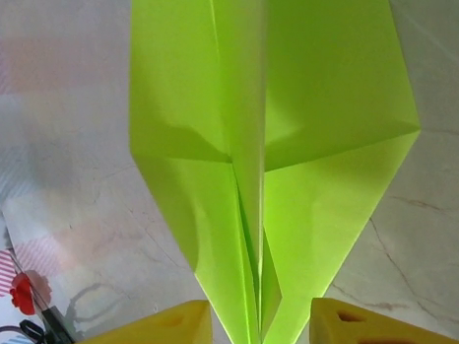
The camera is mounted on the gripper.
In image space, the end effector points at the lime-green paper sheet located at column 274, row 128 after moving up.
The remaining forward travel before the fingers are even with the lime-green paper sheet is three centimetres.
